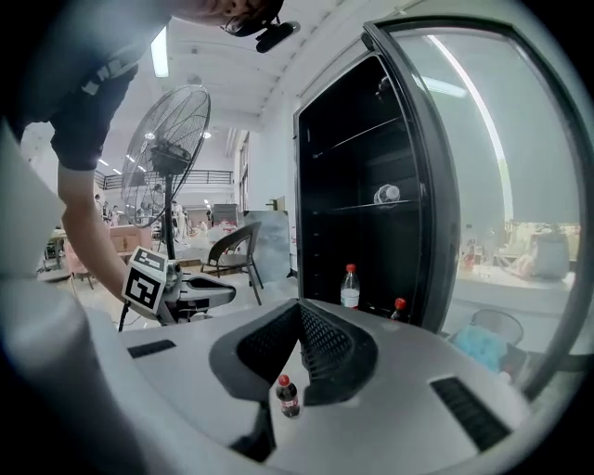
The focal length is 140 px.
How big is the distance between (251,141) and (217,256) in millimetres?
3612

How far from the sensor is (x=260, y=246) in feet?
5.04

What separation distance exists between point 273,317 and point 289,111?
7.794ft

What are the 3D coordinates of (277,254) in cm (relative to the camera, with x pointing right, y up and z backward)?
(-25.7, -26.1, -163.9)

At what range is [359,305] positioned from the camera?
57.2 centimetres

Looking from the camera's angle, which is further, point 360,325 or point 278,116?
point 278,116

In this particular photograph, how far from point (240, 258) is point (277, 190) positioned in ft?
3.79

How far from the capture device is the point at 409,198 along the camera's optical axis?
41.4cm

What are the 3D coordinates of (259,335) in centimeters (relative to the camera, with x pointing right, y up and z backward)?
(-2.3, -6.0, -6.9)

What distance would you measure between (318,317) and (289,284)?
1565mm

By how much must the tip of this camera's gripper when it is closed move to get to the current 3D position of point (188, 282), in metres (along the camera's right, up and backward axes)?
(-0.207, -0.043, -0.114)

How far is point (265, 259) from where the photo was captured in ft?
5.18

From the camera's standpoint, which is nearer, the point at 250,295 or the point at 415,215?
the point at 415,215

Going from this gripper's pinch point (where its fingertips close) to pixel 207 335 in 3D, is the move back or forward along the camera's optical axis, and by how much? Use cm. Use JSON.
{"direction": "back", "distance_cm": 5.1}

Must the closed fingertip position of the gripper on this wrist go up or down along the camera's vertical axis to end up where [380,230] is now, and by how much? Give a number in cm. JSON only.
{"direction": "up", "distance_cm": 6.2}

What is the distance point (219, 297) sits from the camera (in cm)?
22.5

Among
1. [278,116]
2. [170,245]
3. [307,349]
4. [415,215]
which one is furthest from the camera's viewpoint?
[278,116]

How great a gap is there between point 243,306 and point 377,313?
3.594 feet

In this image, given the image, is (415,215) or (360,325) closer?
(360,325)

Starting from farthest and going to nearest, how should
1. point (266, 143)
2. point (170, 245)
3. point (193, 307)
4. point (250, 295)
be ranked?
1. point (266, 143)
2. point (250, 295)
3. point (170, 245)
4. point (193, 307)

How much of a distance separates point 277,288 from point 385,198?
1.41m

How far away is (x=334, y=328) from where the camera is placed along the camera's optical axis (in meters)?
0.07

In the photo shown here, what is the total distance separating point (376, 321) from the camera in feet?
0.23

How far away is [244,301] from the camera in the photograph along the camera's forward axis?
123.1 cm

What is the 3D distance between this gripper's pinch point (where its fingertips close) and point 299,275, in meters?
0.36

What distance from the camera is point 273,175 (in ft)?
6.74

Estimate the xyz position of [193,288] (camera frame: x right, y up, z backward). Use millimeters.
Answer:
(-195, -102, -212)
